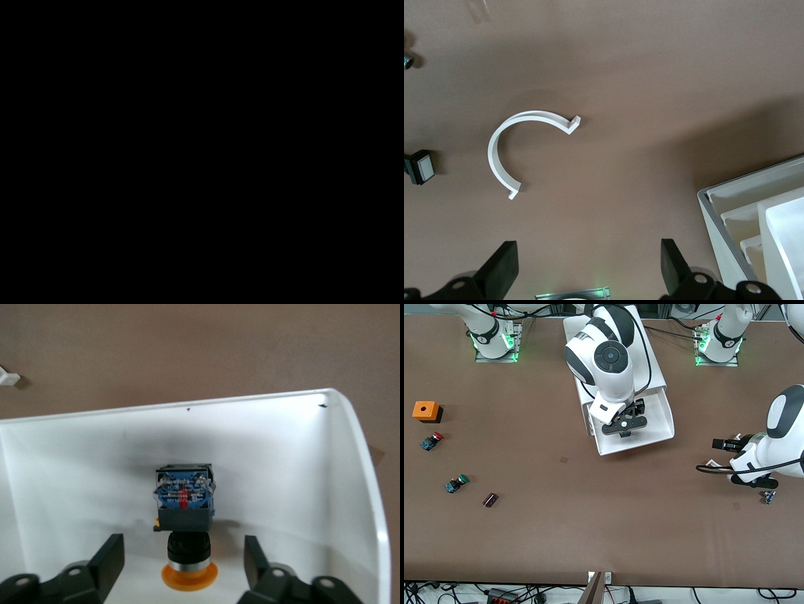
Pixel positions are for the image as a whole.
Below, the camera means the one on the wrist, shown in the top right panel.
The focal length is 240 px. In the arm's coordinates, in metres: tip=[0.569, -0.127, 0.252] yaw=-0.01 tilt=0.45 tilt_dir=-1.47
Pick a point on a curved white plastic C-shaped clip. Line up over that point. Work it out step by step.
Curved white plastic C-shaped clip: at (494, 153)
Where the gripper would land: (589, 109)
Offset right in the picture ≈ -0.161 m
Offset up in the picture ≈ -0.066 m
Picture right, in the arm's axes = (cos(yaw), sin(yaw)) = (cos(-0.01), sin(-0.01)) = (1.000, -0.010)
Picture up, in the arm's axes = (-sin(yaw), cos(yaw)) = (0.010, 1.000)
Move = offset right × picture right + offset up × picture up = -0.161 × (1.000, -0.010) + (-0.066) × (0.010, 1.000) = (-0.162, -0.064) m
Goal = tip + move = (0.569, -0.127) + (-0.162, -0.064) = (0.407, -0.191) m
Length of the move = √((-0.162)² + (-0.064)²) = 0.174 m
Already lined up (within 0.02 m)? 0.174 ≥ 0.02, so no
